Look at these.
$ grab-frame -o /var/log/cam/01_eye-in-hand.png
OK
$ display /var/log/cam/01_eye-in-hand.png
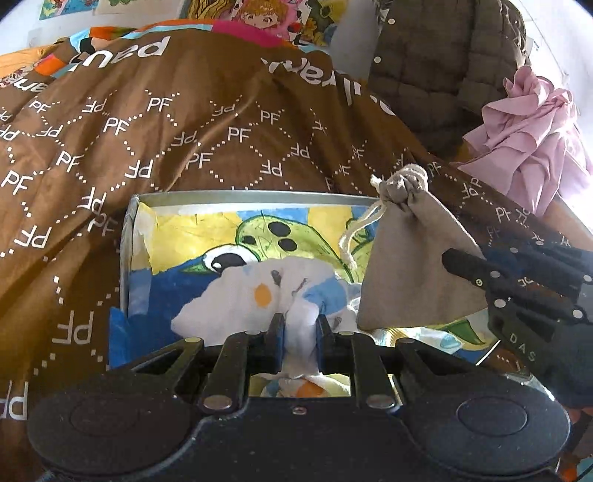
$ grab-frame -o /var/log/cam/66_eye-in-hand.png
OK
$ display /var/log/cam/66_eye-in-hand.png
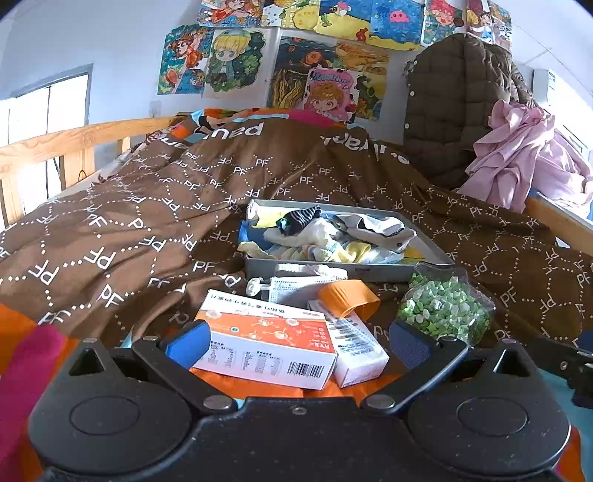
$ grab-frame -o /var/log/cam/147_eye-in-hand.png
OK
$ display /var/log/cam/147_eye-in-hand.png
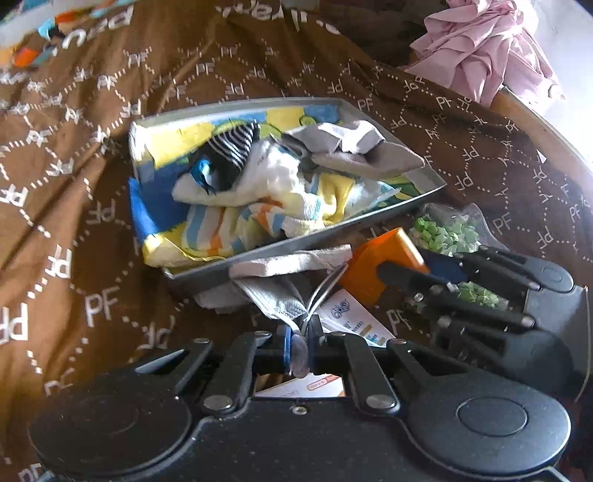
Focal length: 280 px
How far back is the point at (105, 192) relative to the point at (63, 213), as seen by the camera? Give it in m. 0.05
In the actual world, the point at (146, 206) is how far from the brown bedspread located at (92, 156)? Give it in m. 0.14
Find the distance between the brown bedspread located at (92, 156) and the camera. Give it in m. 0.24
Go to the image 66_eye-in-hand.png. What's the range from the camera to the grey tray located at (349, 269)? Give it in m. 0.39
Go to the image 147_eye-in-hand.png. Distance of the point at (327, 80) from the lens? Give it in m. 0.46
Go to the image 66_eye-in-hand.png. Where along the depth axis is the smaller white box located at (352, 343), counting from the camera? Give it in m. 0.28
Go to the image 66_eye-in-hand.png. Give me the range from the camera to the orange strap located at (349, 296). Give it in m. 0.31
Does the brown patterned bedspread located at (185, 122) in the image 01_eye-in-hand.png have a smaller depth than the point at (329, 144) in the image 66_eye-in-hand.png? yep
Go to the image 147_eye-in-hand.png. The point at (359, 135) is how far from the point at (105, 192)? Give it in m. 0.29
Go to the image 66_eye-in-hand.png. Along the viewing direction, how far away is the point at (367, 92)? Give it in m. 1.09
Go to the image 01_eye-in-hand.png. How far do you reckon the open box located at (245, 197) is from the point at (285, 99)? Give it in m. 0.23
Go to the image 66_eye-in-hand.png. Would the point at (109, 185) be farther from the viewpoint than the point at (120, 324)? yep
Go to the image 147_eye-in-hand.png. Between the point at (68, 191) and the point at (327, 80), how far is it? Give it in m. 0.48
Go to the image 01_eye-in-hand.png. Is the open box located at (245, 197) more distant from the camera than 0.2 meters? yep
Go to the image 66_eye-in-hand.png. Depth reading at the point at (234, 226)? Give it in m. 0.50
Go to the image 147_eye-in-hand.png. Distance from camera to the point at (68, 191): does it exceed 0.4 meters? nope
